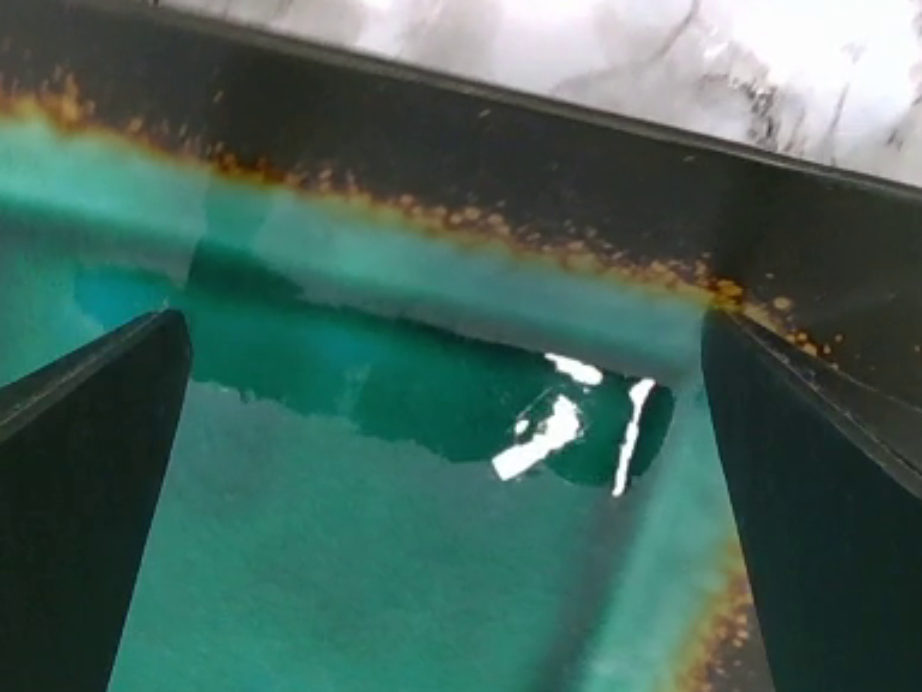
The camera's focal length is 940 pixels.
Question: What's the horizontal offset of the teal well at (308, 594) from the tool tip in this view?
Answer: 1.1 inches left

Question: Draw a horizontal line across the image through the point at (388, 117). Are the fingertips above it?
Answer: no

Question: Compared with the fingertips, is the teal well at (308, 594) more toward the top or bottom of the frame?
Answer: bottom

